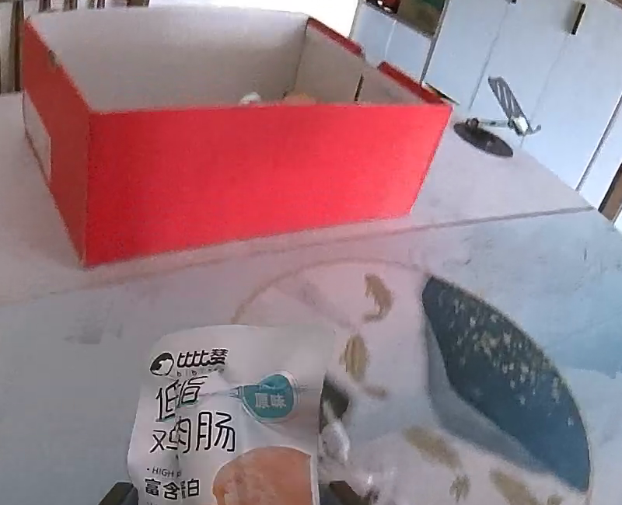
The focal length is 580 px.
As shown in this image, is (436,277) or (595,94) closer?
(436,277)

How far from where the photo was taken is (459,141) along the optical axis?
691 millimetres

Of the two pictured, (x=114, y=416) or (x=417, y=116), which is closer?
(x=114, y=416)

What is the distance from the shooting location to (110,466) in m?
0.247

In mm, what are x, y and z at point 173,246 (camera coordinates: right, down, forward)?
(-90, -5, 379)

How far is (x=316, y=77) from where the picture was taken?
57.1 centimetres

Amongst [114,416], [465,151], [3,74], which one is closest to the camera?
[114,416]

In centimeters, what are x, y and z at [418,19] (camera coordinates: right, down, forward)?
(57.0, -120.0, 279.0)

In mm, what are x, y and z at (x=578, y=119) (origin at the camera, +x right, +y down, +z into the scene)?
(1102, -581, 2188)

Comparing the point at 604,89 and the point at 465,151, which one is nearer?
the point at 465,151

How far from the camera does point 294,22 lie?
55.5cm

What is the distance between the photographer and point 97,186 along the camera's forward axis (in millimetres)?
314

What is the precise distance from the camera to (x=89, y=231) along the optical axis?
1.092 feet

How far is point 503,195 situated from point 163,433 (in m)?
0.526

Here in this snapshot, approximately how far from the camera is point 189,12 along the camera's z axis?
1.611 ft

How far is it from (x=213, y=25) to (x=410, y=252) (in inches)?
10.79

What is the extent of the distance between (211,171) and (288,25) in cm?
27.2

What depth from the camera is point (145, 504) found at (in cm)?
14.1

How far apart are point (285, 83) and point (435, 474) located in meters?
0.434

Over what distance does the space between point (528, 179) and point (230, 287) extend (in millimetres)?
446

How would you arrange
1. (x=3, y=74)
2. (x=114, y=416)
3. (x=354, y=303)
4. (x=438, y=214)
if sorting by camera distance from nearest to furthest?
(x=114, y=416)
(x=354, y=303)
(x=438, y=214)
(x=3, y=74)

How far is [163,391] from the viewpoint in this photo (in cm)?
16.5

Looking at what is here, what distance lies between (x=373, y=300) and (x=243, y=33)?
29.9cm
